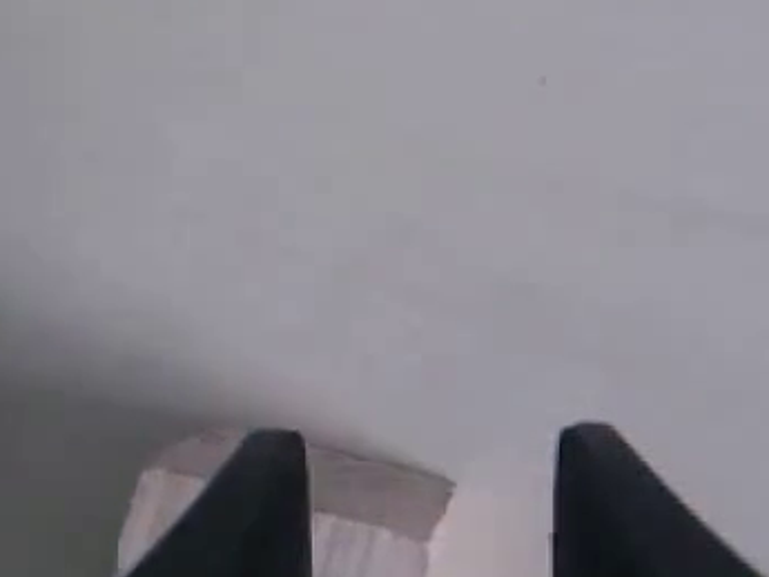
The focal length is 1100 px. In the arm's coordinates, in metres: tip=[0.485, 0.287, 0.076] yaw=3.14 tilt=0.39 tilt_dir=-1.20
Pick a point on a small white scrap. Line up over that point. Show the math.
Small white scrap: at (380, 513)
Spot straight below the gripper: (490, 373)
Offset right in the image: about -0.015 m
Offset up in the image: about -0.017 m
Image right, in the arm's axes = (cos(yaw), sin(yaw)) = (cos(3.14), sin(3.14)) = (-1.000, 0.002)
Image up, in the arm's axes = (-sin(yaw), cos(yaw)) = (-0.002, -1.000)
Move = offset right * image right + offset up * image up = -0.015 * (-1.000, 0.002) + (-0.017) * (-0.002, -1.000) = (0.015, 0.017) m
Target = tip + move = (0.485, 0.287) + (0.015, 0.017) = (0.500, 0.304) m
Distance to move = sqrt(0.015^2 + 0.017^2) = 0.023 m
Already lined up (within 0.02 m)? 0.023 >= 0.02, so no
